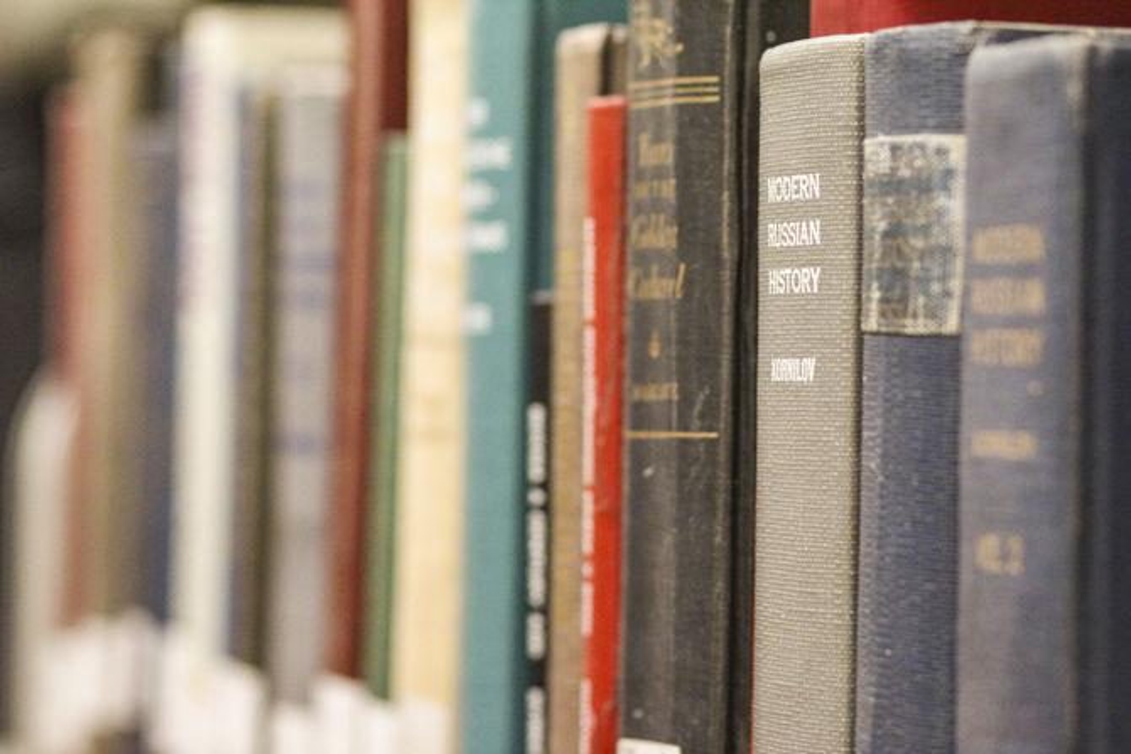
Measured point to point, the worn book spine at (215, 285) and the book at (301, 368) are 0.068 meters apart.
